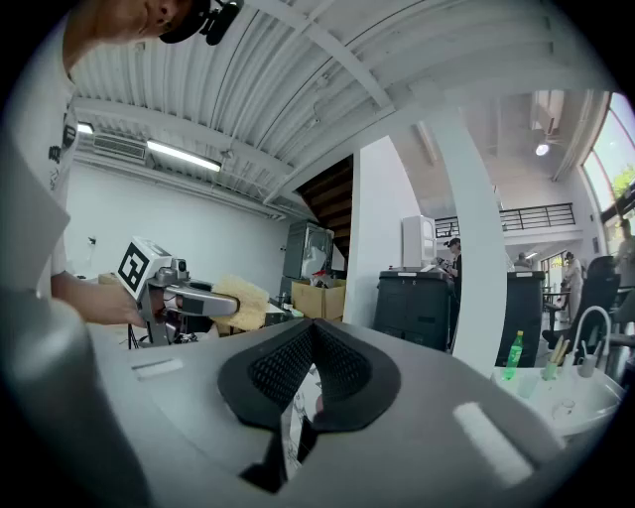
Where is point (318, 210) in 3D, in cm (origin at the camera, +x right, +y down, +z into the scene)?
(5.4, -74.1, 293.3)

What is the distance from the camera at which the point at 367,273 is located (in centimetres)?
131.8

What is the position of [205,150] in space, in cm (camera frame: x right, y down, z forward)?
(-174.2, -154.3, 179.4)

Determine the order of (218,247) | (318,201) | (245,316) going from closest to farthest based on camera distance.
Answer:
1. (245,316)
2. (318,201)
3. (218,247)

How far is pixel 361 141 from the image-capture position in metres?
1.35

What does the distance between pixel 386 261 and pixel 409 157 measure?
3078 mm

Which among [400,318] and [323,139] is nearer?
[400,318]

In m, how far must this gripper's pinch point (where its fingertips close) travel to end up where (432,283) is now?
1.09

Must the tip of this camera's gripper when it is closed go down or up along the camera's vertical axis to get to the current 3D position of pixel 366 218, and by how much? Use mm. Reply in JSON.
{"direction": "up", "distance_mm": 333}

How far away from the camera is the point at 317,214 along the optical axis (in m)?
2.95

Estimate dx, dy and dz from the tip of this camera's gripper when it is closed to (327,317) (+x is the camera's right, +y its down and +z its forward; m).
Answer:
(0.101, 0.503, 1.033)

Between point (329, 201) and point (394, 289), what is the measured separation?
76.91 inches

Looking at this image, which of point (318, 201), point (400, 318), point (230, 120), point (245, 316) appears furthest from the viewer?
point (318, 201)

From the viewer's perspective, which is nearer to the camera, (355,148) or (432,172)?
(355,148)

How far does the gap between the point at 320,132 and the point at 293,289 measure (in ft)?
6.08

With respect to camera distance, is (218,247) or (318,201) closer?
(318,201)

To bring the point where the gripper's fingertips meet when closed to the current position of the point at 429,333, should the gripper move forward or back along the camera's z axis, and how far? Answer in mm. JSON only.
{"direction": "forward", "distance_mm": 658}

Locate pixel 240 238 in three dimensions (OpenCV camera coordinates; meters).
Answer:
(-1.771, -0.218, 3.288)

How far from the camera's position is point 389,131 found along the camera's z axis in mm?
1147

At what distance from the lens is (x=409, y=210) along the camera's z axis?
2.44 metres

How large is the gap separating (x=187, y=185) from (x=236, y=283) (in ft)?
11.59

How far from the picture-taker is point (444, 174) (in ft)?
10.34

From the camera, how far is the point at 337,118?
52.86 inches

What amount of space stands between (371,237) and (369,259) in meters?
0.22

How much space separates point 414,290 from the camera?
91.4 cm

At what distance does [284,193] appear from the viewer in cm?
275.4

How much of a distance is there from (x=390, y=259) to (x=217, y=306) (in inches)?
70.34
